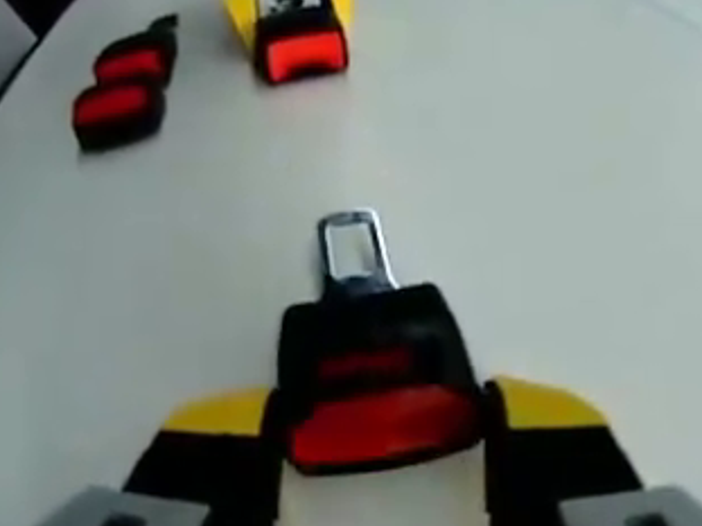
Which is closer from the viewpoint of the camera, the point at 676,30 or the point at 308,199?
the point at 308,199

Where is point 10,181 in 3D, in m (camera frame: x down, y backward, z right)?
(-0.039, -0.232, -0.207)

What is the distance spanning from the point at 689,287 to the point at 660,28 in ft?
0.862

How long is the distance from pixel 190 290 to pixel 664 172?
213 millimetres

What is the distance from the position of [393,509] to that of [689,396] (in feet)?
0.324

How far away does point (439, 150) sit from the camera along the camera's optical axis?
21.1cm

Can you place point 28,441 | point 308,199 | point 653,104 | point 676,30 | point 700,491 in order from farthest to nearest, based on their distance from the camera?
point 676,30
point 653,104
point 308,199
point 28,441
point 700,491

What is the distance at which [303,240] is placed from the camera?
0.602 feet

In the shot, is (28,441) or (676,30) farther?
(676,30)

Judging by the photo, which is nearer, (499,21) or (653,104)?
(653,104)

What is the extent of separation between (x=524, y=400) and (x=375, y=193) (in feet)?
0.386

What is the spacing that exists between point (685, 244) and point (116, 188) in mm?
260

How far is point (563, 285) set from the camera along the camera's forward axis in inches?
6.20

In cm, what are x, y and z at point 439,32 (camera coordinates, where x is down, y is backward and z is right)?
(-15.6, -29.4, 6.1)

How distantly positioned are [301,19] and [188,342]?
19.7 cm

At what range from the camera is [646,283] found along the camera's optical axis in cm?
15.2

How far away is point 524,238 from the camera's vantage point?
173 millimetres

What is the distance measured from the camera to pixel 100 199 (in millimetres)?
211

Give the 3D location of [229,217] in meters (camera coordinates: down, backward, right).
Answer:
(-0.018, -0.195, -0.051)

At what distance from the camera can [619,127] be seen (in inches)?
8.28

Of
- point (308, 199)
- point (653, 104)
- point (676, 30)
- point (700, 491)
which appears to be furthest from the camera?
point (676, 30)

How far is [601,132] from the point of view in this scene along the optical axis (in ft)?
0.686

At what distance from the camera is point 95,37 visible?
0.374 meters
